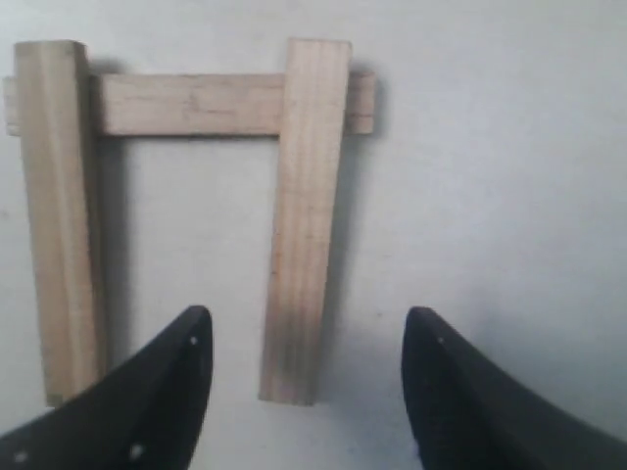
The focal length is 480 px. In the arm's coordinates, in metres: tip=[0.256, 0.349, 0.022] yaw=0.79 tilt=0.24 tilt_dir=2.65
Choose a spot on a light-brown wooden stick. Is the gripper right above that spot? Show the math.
Light-brown wooden stick: pixel (51, 69)
Going straight down, the gripper lands at: (312, 326)
Error right in the image ~ -0.068 m
Error up in the image ~ 0.067 m
Image right, in the arm's axes = (cos(yaw), sin(yaw)) = (cos(0.79), sin(0.79)) = (0.704, 0.710)
Image up, in the arm's axes = (-sin(yaw), cos(yaw)) = (-0.710, 0.704)
Move = error right * image right + error up * image up = -0.068 * (0.704, 0.710) + 0.067 * (-0.710, 0.704) = (-0.095, -0.001) m
Target = tip + move = (0.256, 0.349) + (-0.095, -0.001) = (0.161, 0.348) m
Length of the move = sqrt((-0.095)**2 + (-0.001)**2) = 0.095 m
Lined up (within 0.02 m)? 0.095 >= 0.02, so no
